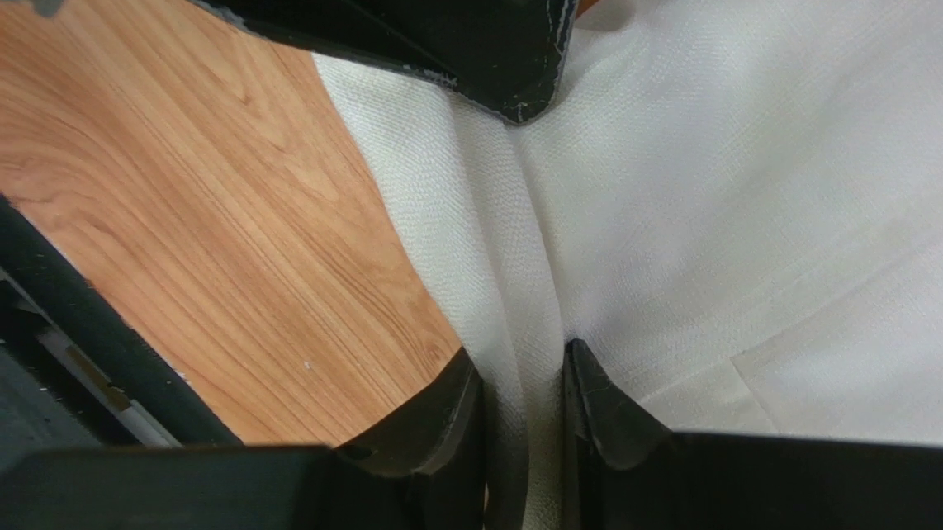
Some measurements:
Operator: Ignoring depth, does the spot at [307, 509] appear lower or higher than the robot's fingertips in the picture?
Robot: Lower.
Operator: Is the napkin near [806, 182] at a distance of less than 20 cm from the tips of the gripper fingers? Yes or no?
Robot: Yes.
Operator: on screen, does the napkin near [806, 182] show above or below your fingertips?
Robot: Above.
